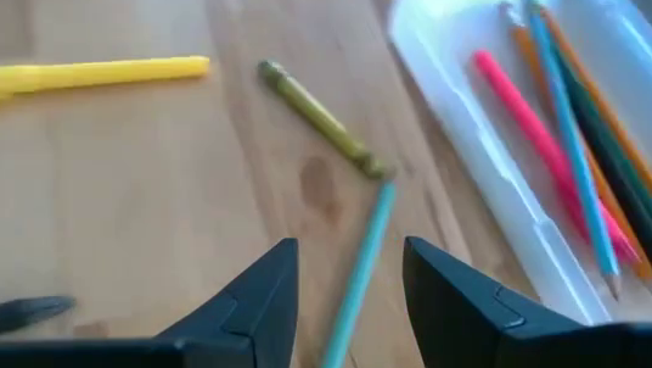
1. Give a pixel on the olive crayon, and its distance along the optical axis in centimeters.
(316, 118), 19.6cm
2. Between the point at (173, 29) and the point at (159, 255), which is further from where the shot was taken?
the point at (173, 29)
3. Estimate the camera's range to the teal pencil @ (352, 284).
17.3cm
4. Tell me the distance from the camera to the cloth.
No cloth in view, so I can't say.
